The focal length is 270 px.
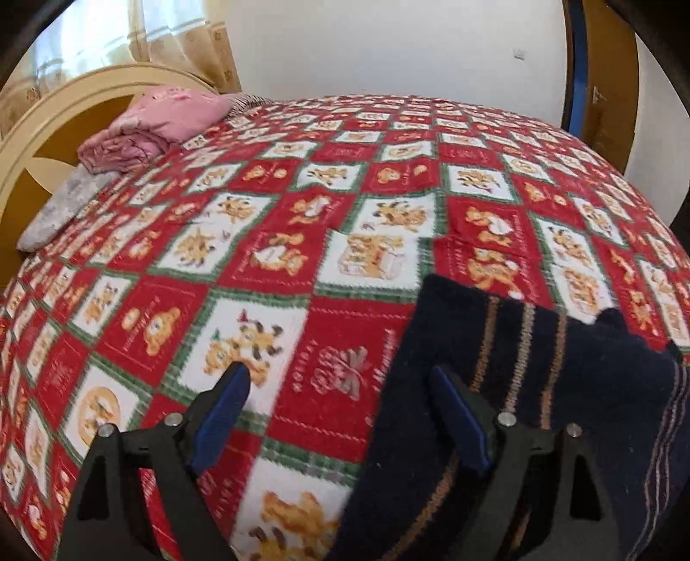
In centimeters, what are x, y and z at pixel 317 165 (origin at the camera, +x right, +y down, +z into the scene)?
(-2.8, -18.1, 33.8)

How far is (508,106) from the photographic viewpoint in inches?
49.49

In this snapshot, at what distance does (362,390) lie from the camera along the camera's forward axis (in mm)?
130

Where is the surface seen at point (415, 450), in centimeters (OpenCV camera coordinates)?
(3.5, 6.9, 9.9)

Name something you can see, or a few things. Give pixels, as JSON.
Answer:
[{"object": "navy garment", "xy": [495, 345]}]

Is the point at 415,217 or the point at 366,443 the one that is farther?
the point at 415,217

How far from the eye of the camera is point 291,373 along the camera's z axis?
0.143 m

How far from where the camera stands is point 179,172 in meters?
0.423

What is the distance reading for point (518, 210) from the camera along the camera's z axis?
21.8cm

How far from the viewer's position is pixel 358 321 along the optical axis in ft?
0.528

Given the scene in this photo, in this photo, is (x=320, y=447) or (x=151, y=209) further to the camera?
(x=151, y=209)

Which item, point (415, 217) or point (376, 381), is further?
point (415, 217)

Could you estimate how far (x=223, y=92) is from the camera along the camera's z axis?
118.5 cm

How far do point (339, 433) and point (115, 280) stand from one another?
0.916ft

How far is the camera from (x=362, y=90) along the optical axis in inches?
55.18

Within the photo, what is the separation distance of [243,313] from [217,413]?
0.344 feet

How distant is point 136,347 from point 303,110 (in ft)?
2.781

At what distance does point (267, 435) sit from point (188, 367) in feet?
0.240
